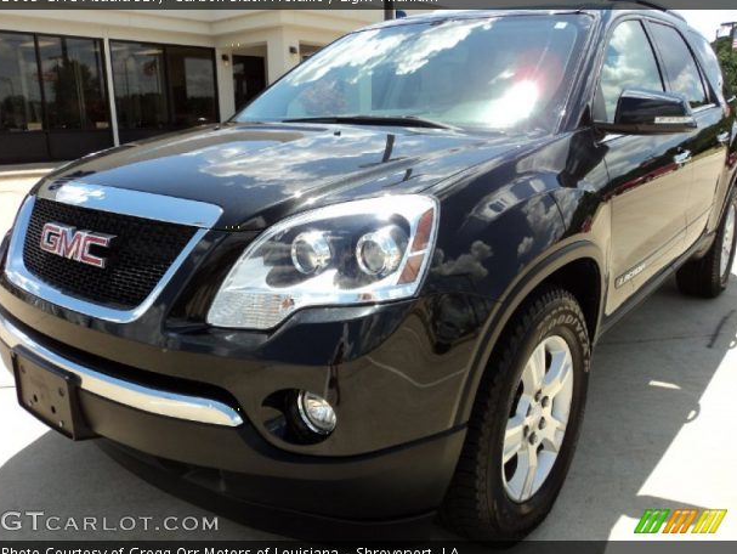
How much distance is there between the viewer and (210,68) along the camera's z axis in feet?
59.8

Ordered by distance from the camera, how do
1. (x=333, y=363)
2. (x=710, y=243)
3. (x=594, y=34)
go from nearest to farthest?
(x=333, y=363) < (x=594, y=34) < (x=710, y=243)

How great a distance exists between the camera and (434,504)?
178 cm

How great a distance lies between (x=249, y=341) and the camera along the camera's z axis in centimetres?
163

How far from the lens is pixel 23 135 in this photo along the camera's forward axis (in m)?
14.8

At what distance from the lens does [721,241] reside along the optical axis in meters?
4.57

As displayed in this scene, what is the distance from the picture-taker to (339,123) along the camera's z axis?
2.78 meters

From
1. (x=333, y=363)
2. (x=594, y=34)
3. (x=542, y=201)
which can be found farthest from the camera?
(x=594, y=34)

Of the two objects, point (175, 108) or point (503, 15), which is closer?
point (503, 15)

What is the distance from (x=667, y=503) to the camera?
2434 millimetres

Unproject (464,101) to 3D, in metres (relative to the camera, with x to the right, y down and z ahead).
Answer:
(0.39, -0.71, 2.71)

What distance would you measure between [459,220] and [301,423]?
66 centimetres

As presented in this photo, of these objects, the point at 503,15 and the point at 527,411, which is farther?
the point at 503,15

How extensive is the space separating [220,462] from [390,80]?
1955 mm

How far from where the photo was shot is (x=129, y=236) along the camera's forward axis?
73.1 inches

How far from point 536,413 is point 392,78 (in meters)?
1.64

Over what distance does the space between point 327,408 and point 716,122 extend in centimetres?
349

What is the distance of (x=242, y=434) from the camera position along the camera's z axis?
165 centimetres

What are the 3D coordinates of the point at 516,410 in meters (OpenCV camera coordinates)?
(0.46, 0.41, 2.09)

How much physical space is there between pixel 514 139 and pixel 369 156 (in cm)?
53

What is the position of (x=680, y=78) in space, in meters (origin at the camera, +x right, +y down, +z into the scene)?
(1.75, -1.11, 3.76)

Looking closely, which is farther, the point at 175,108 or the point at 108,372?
the point at 175,108

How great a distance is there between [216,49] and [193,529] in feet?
57.9
